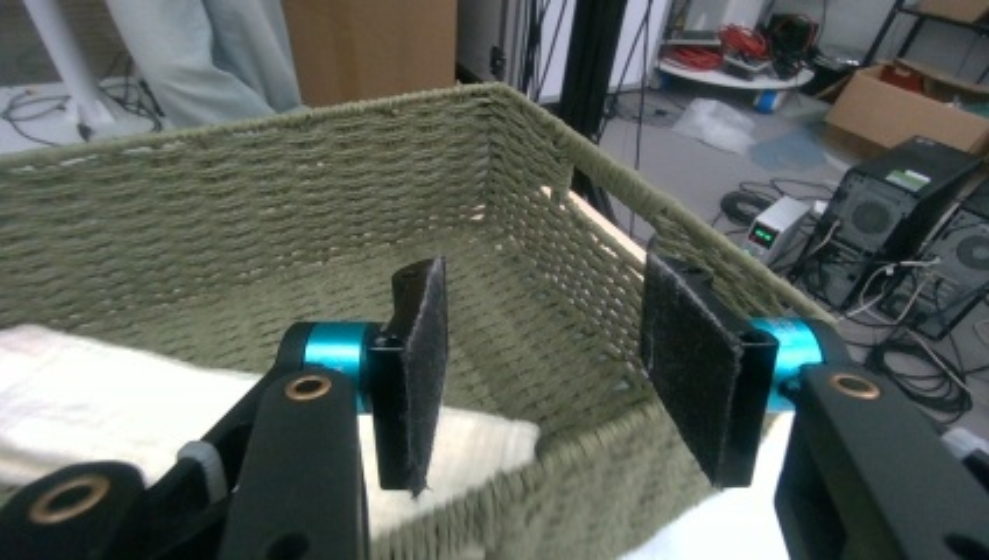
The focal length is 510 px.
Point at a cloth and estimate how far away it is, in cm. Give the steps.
Location: (208, 45)
Edges: (137, 65), (287, 44)
Apparent size = √((287 − 137)² + (65 − 44)²) = 151 px
Real size ≈ 35.4 cm
Distance = focal length × real size ÷ apparent size = 510 × 35.4 ÷ 151 = 119.6 cm
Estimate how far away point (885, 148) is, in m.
2.037
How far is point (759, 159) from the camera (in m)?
2.052
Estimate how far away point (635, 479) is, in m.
0.182
